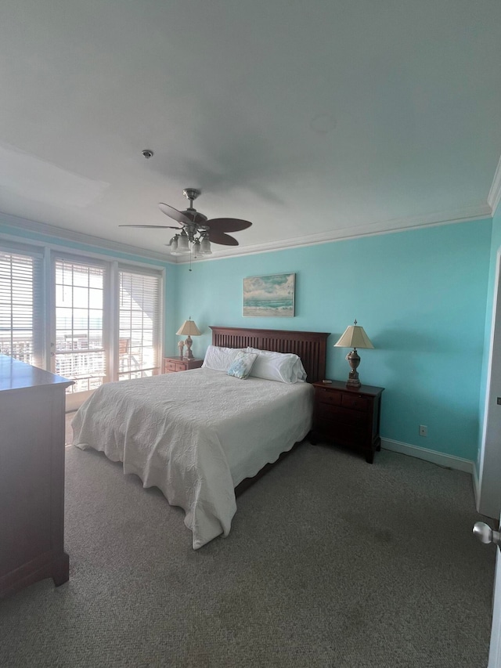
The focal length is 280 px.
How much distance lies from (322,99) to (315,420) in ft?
9.50

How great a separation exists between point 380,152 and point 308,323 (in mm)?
2238

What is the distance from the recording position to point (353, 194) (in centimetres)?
254

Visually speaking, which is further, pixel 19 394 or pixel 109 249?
pixel 109 249

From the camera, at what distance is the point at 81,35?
1.16 metres

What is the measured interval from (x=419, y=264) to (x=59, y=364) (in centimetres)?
482

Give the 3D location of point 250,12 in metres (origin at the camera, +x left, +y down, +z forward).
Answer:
(0.00, -1.20, 1.05)

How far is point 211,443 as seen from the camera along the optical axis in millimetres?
1992

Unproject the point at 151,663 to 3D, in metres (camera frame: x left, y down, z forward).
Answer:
(0.41, 1.38, 1.18)

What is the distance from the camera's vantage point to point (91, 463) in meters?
2.71

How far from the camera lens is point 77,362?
424 cm

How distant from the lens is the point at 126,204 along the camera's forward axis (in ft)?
9.43

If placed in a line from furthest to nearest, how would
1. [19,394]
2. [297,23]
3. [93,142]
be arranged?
[93,142] → [19,394] → [297,23]

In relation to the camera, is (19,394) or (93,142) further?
(93,142)

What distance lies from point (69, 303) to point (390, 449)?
465 cm

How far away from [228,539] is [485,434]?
2.05 meters

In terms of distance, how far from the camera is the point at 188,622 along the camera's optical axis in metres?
1.34

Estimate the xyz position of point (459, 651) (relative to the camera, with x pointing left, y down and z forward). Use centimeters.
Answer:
(-94, 142, 126)

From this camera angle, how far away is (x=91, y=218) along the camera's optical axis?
3.33m

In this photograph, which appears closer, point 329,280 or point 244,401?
point 244,401

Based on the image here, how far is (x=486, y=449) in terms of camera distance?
2.15 meters

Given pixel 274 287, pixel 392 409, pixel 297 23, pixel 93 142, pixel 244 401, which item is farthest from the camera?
pixel 274 287

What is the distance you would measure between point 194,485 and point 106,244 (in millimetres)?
3829
